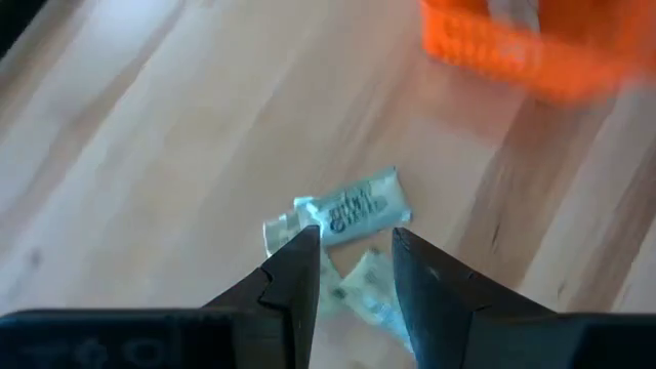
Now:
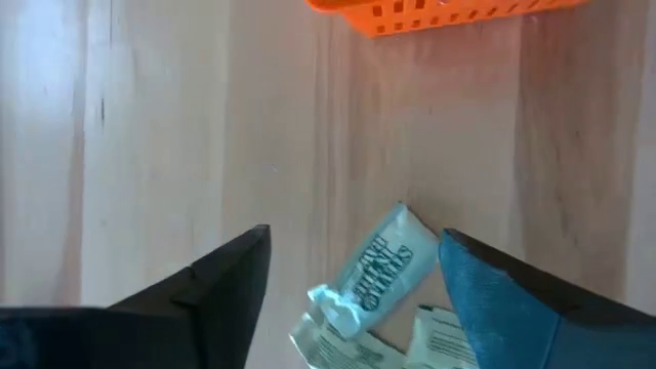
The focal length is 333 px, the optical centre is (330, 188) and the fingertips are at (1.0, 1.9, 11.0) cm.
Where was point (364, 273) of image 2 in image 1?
[344, 203]
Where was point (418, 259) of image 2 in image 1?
[388, 212]
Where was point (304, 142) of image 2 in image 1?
[346, 102]
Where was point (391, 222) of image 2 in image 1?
[380, 179]
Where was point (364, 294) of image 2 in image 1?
[336, 218]
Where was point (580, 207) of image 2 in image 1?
[510, 227]
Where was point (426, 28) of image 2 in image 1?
[467, 68]
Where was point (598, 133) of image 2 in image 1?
[540, 188]
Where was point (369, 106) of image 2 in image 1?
[402, 100]
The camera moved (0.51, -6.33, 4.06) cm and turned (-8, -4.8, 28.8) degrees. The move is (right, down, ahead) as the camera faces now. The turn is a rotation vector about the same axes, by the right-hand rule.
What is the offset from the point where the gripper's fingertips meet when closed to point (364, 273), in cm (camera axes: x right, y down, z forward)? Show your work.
In image 1: (344, 203)
Lens distortion: small
With the camera's turn undone = (344, 203) rotated by (8, 4.8, -28.8) degrees = (365, 143)
Disparity in y = 143 - 273 = -130 px
Pixels from centre = 143 - 188 = -45 px
Depth = (focal length × move down - pixels from centre × move ahead) / disparity = (333 × (-6.33) - (-45) × 4.06) / (-130) = (-2107.89 - (-182.7)) / (-130) = -1925.19 / (-130) = 14.8 cm
Right of the camera = (x - centre x) × depth / focal length = (364 - 330) × 14.8 / 333 = 1.5 cm
Down from the camera = (y - centre y) × depth / focal length = (273 - 188) × 14.8 / 333 = 3.8 cm
From the fingertips = (right, down, depth) - fingertips = (1.5, 3.8, 14.8) - (1.0, 1.9, 11.0) = (0.5, 1.9, 3.8) cm
Between the fingers? no
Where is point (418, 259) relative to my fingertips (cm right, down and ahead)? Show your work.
In image 1: (388, 212)
Lens distortion: small
With the camera's turn undone = (388, 212) rotated by (8, 4.8, -28.8) degrees = (409, 129)
Disparity in y = 129 - 259 = -130 px
Pixels from centre = 129 - 188 = -59 px
Depth = (focal length × move down - pixels from centre × move ahead) / disparity = (333 × (-6.33) - (-59) × 4.06) / (-130) = (-2107.89 - (-239.54)) / (-130) = -1868.35 / (-130) = 14.4 cm
Right of the camera = (x - centre x) × depth / focal length = (418 - 330) × 14.4 / 333 = 3.8 cm
Down from the camera = (y - centre y) × depth / focal length = (259 - 188) × 14.4 / 333 = 3.1 cm
From the fingertips = (right, down, depth) - fingertips = (3.8, 3.1, 14.4) - (1.0, 1.9, 11.0) = (2.8, 1.2, 3.4) cm
Between the fingers? no
